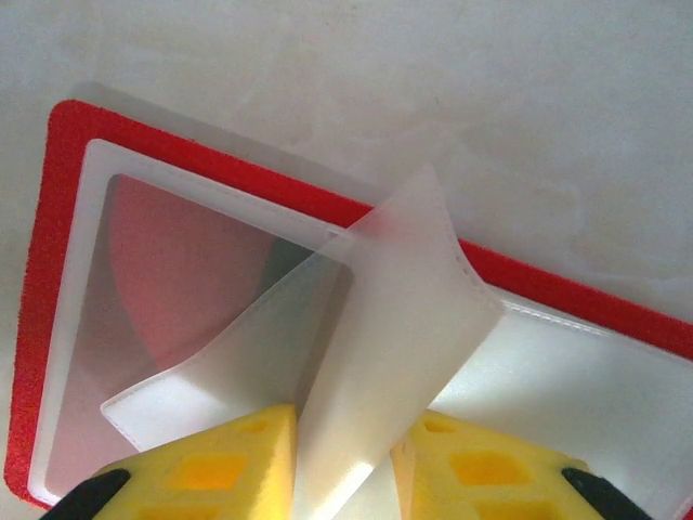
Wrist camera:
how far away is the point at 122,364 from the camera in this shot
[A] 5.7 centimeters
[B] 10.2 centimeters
B
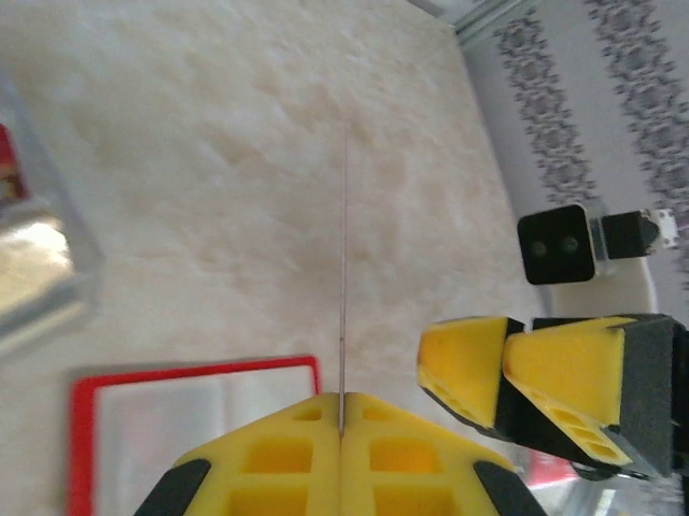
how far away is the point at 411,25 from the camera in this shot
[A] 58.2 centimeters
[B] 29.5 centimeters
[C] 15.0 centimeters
A
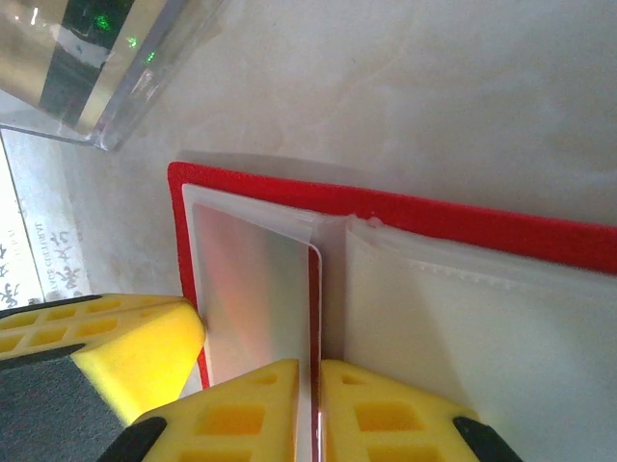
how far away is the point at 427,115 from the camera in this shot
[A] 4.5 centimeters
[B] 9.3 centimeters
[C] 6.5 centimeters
C
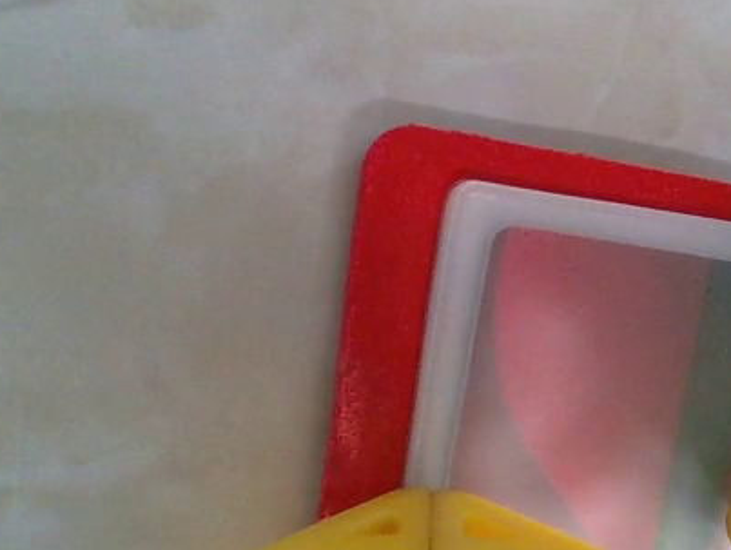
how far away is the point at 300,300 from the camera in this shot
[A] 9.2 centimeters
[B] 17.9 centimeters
A
